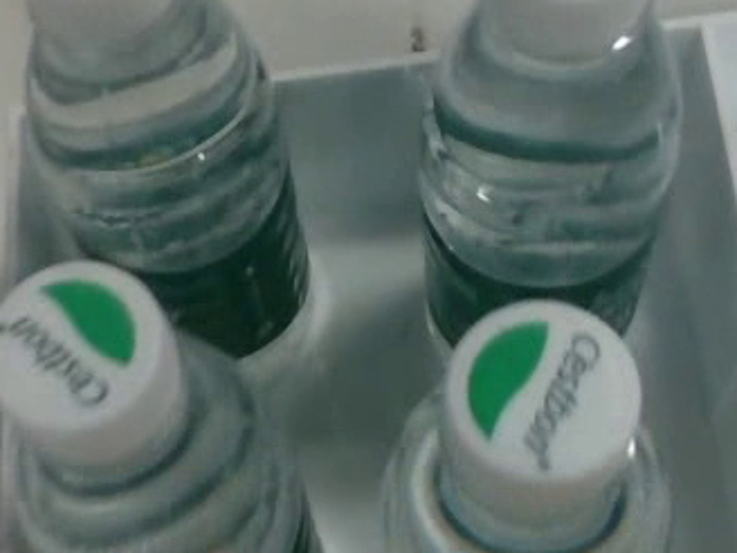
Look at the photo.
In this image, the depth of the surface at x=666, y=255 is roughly 423 mm.
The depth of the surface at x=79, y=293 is 228 mm.
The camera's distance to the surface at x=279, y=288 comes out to 370 mm.
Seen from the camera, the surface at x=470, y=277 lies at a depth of 333 mm.
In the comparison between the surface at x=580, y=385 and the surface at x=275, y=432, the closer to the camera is the surface at x=580, y=385.
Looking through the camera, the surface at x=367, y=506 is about 399 mm away.
